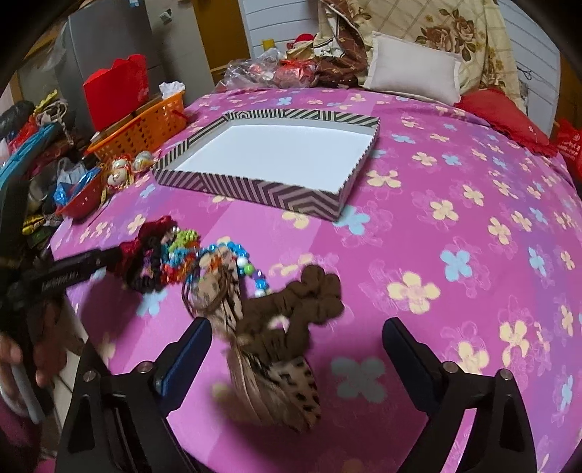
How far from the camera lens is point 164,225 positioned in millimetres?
225

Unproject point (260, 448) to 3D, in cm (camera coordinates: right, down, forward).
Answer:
(-2.2, 12.8, 11.0)

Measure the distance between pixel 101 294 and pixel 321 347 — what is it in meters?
0.27

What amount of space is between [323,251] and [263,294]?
65 mm

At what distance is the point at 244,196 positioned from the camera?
25.0cm

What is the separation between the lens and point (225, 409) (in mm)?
129

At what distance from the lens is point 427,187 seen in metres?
0.24

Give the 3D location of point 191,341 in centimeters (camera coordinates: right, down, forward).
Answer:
(-4.2, 3.5, 8.3)

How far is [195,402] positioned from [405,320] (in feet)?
0.56

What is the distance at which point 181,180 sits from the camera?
28.2 cm

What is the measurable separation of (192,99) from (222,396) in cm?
183.8

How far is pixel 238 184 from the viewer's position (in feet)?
0.77

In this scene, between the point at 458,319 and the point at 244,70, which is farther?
the point at 244,70

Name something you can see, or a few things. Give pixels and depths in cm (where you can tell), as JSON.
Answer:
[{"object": "pink flowered bed", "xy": [455, 218], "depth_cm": 20.1}, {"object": "blue bead bracelet", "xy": [239, 257]}]

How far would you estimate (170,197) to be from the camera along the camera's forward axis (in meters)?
0.30

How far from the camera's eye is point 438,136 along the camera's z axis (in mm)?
325

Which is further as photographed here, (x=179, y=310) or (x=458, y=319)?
(x=179, y=310)
